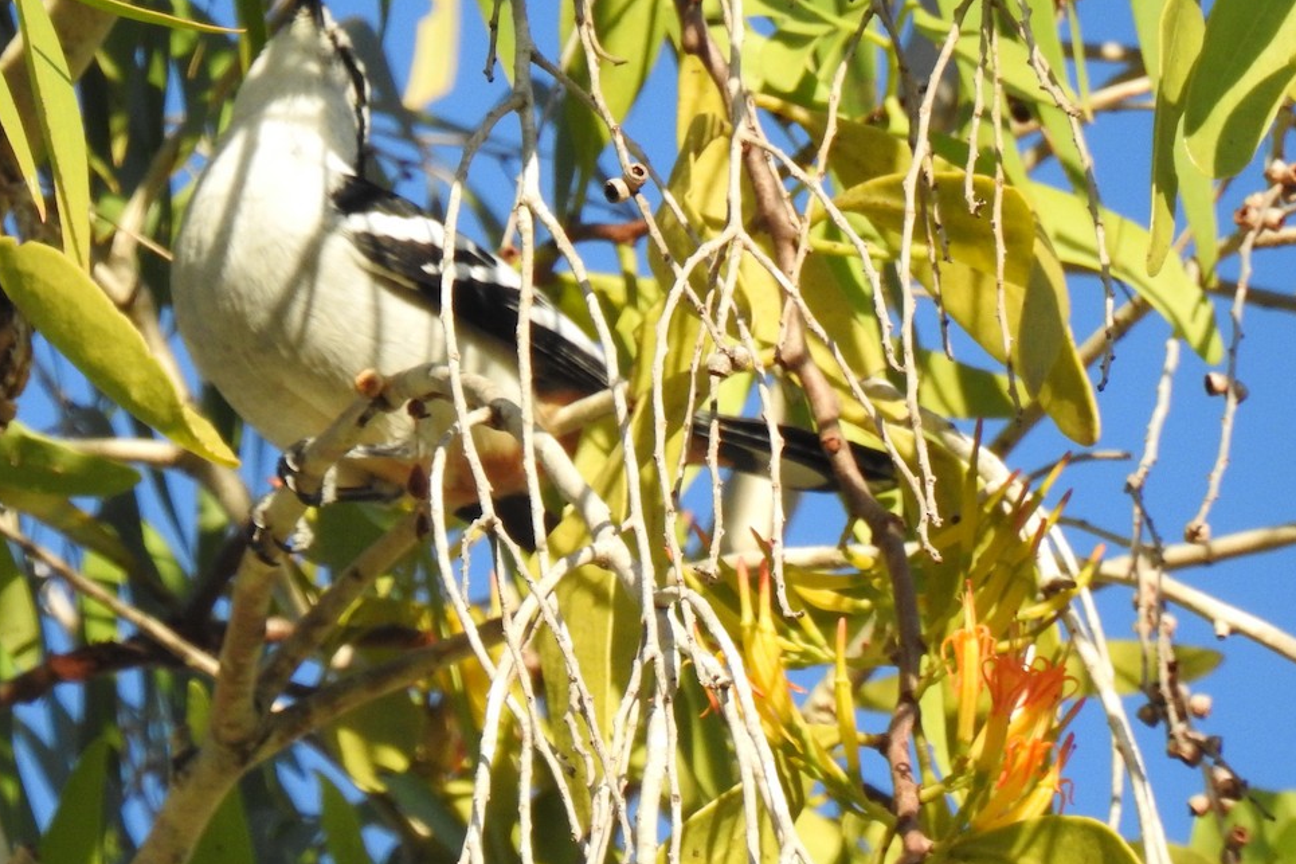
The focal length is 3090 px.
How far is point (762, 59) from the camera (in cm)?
71.0
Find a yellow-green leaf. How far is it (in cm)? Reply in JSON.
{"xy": [43, 82], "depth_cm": 55.7}
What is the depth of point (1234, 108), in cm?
52.8
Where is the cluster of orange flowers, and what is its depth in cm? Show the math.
Location: (1009, 720)
Opposite edges: (971, 593), (1033, 816)
Size in the image = √((1033 − 971)² + (816 − 593)²) = 231 px
Actual size ≈ 4.4 cm
Distance = focal length × actual size / size in the image = 3090 × 4.4 / 231 = 58.9 cm
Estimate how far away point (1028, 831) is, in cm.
57.0
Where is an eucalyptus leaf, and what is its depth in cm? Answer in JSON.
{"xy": [98, 343], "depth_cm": 53.1}
